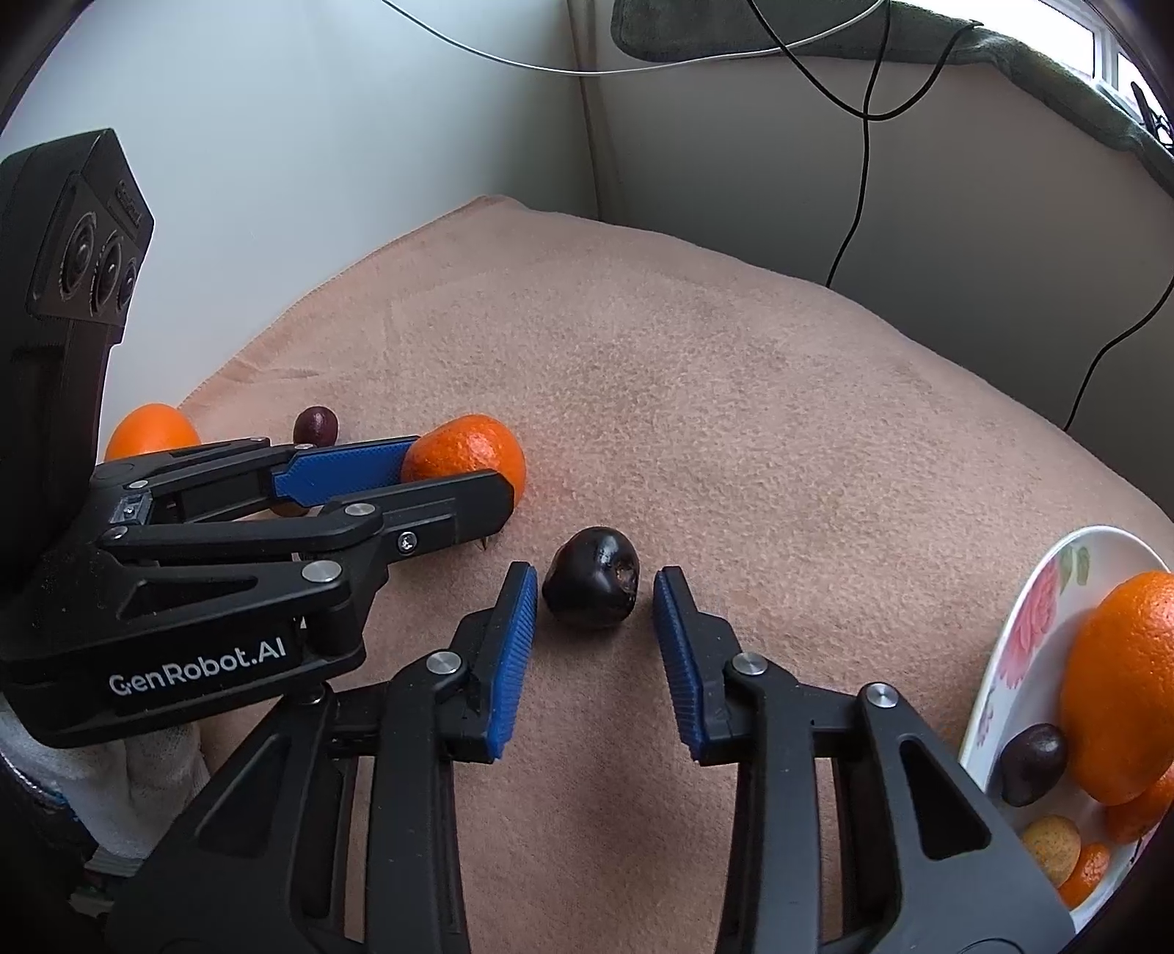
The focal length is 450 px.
Tell me how far into the scene the dark plum at column 591, row 586 sits, measured from the camera. In centimeters, please. Round it. Return JSON. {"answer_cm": 11}
The dark plum at column 591, row 586 less wide than 0.96 centimetres? Return JSON. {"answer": false}
